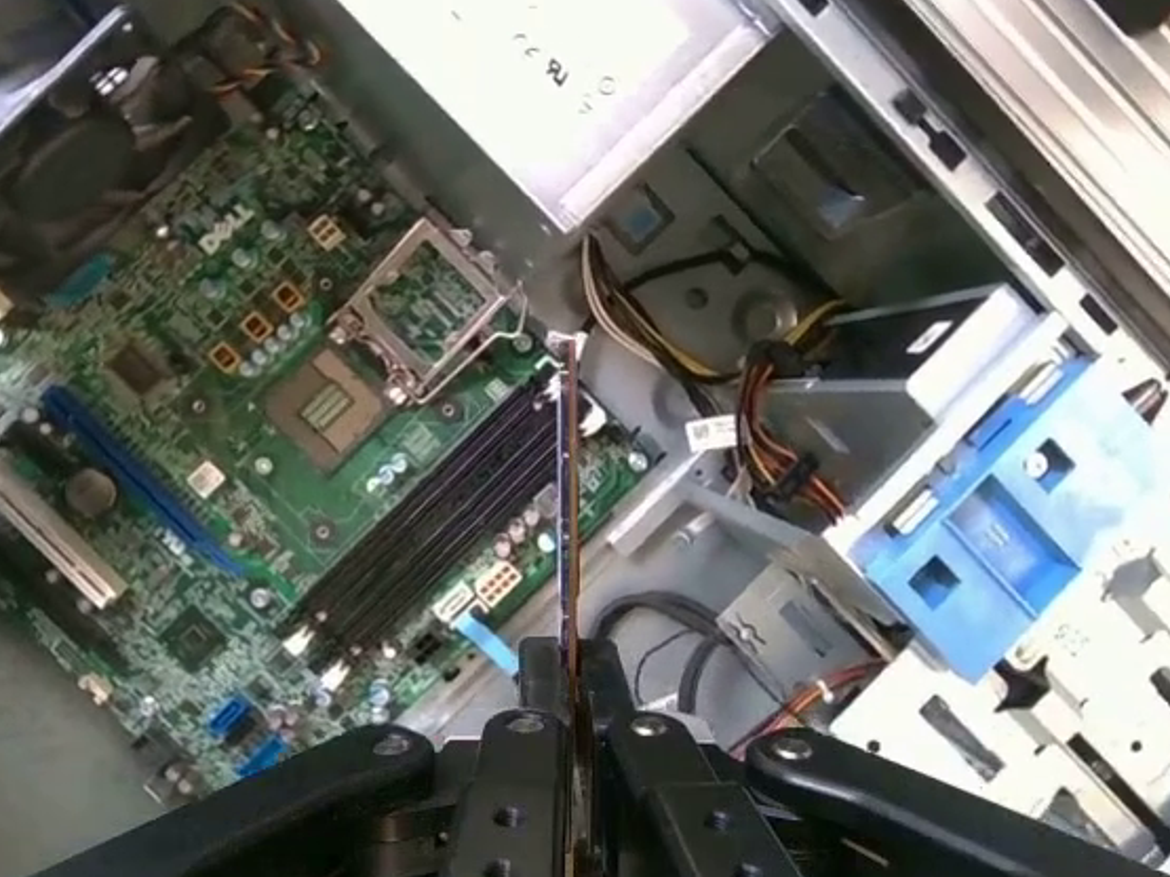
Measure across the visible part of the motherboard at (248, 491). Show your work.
Actual size ≈ 24.9 cm
Edge pixels: (63, 666), (491, 263)
Size in pixels = sqrt((491 - 63)^2 + (666 - 263)^2) = 588 px
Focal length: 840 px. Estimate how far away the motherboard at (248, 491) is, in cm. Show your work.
Depth = focal length * actual size / size in pixels = 840 * 24.9 / 588 = 35.6 cm
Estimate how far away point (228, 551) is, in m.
0.355
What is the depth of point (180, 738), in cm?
35.6
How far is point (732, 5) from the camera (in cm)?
21.8
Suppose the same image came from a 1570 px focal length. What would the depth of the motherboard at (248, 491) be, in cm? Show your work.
Depth = focal length * actual size / size in pixels = 1570 * 24.9 / 588 = 66.5 cm
